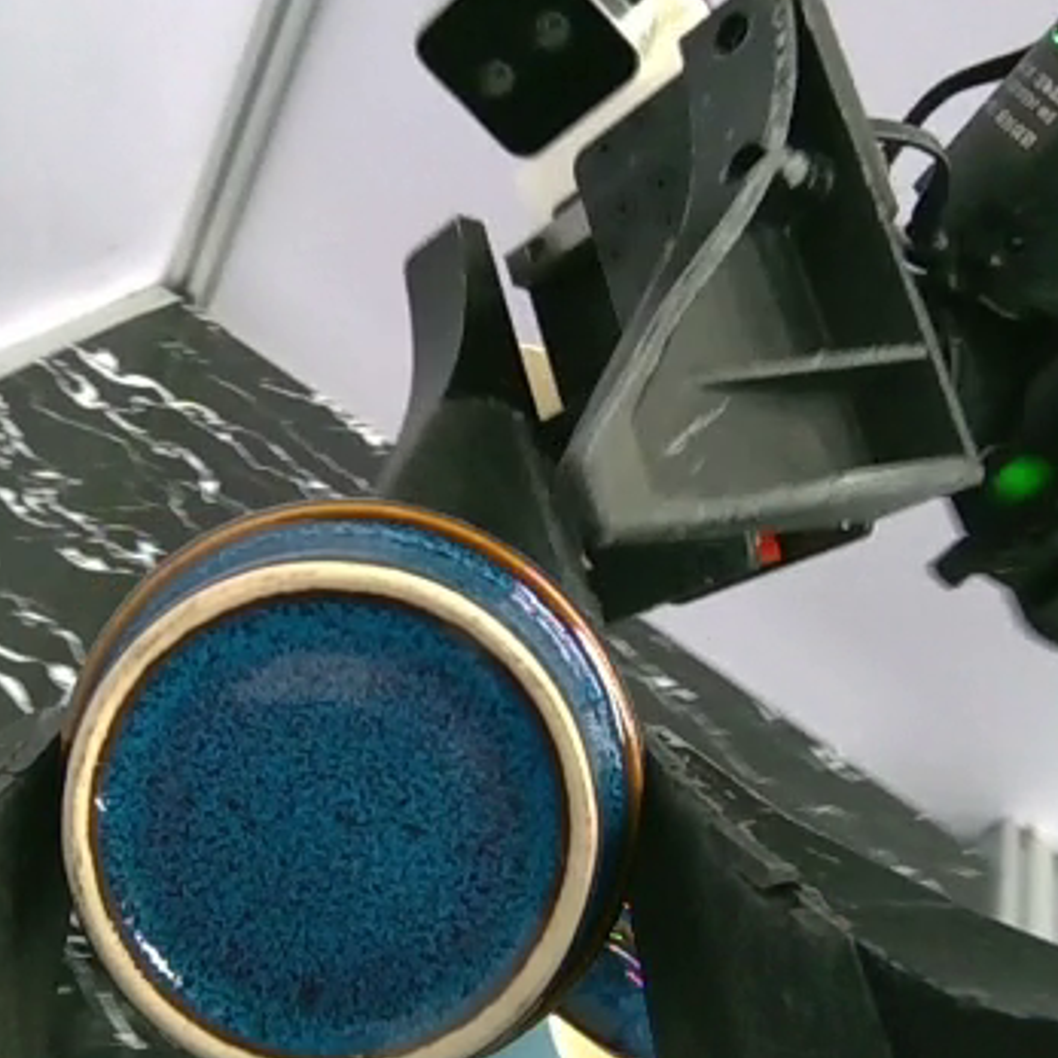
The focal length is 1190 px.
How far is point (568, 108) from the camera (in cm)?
27.9
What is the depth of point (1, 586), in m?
0.618
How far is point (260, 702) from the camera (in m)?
0.109
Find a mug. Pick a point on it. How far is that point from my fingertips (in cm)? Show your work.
Where the fingertips would meet: at (355, 757), depth ≈ 14.9 cm
Mug: at (355, 775), depth ≈ 10.9 cm
Forward = object depth − fingertip depth = 10.9 − 14.9 = -4.0 cm
Right of the fingertips ≈ 0.1 cm
Down from the fingertips ≈ -0.4 cm
Total distance = √(forward² + right² + down²) = √((-4.0)² + 0.1² + (-0.4)²) = 4.0 cm
